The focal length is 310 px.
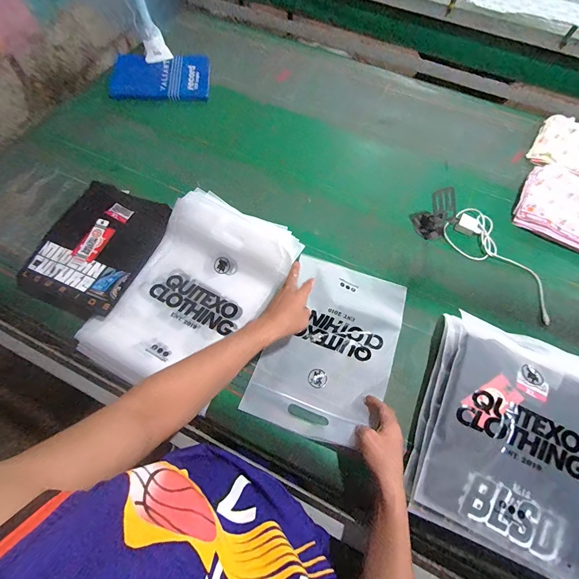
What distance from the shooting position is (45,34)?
1495mm

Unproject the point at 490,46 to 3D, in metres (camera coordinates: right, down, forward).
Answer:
(0.881, -1.065, 1.362)

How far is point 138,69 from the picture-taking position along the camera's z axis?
970 mm

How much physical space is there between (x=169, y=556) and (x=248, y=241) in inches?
19.87

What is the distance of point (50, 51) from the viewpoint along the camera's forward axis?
5.118ft

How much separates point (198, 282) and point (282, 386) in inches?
11.00

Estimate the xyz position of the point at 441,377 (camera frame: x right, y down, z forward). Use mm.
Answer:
(272, 158, 558)

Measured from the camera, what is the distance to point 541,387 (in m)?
0.514

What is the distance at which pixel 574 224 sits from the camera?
758 mm

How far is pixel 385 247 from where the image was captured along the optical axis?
0.741 m

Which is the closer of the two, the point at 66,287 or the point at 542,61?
the point at 66,287

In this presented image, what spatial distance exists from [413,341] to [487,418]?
18.5 cm

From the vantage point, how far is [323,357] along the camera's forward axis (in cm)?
62.5

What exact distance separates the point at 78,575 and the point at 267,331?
1.152 feet

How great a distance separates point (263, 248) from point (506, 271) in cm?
55.6

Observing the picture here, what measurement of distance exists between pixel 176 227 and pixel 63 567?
0.597m

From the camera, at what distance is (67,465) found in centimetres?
27.2

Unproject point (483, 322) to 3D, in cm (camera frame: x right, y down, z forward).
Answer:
(37.7, 6.5, 60.4)

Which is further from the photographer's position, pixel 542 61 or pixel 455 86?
pixel 542 61

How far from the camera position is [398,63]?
111.4 centimetres

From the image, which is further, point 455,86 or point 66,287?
point 455,86

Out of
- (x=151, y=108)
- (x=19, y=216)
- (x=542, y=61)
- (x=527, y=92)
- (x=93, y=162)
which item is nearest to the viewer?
(x=19, y=216)

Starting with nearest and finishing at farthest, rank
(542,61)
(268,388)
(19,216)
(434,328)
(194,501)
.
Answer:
(194,501) < (268,388) < (434,328) < (19,216) < (542,61)
